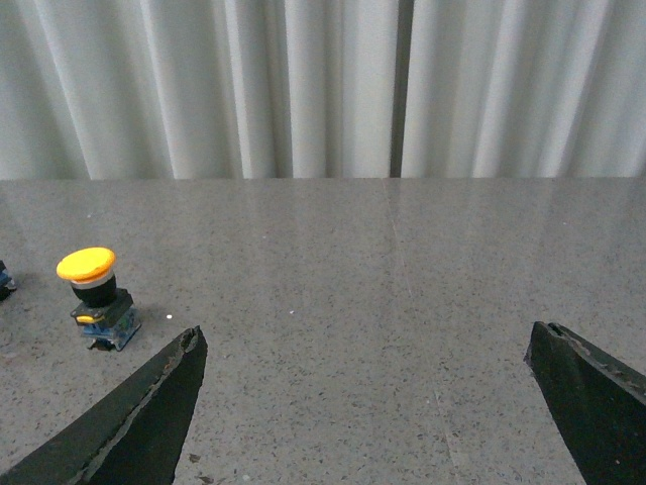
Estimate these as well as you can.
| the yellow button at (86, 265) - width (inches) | 1.5 |
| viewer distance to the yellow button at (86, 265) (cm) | 29.1 |
